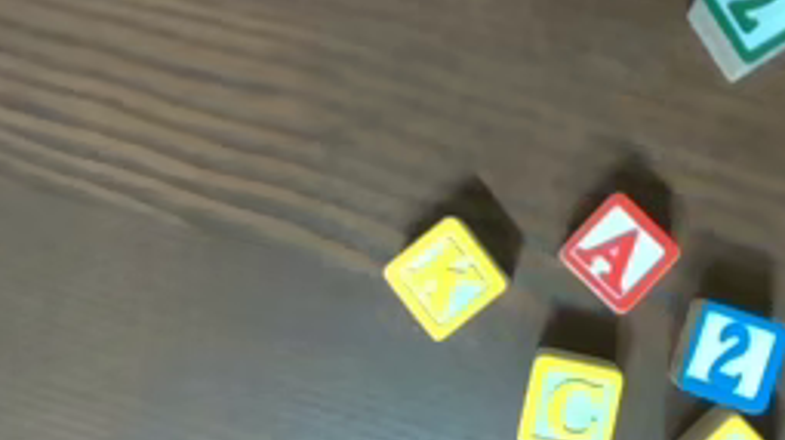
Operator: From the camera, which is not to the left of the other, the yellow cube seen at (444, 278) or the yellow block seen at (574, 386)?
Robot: the yellow block
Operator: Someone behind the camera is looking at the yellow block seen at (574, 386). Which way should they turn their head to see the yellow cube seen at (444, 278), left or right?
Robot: left
